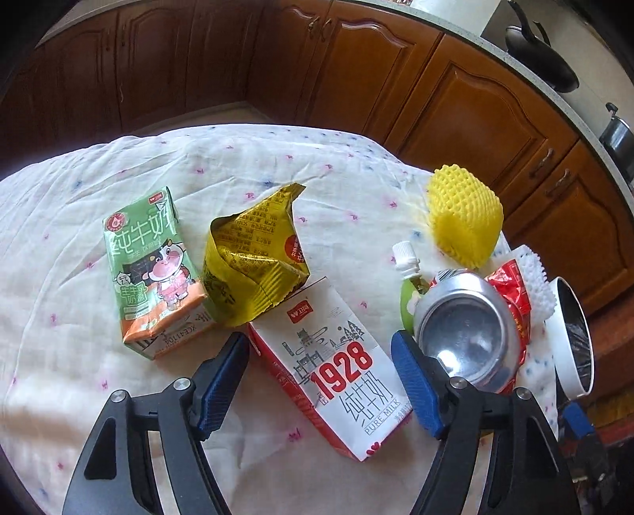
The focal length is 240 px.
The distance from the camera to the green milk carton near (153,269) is 0.107 meters.
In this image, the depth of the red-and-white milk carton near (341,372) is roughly 0.114 meters.
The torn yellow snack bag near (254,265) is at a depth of 0.110 meters.
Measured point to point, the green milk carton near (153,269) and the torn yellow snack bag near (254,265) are 0.057 meters apart.
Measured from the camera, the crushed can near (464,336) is 0.102 meters away.
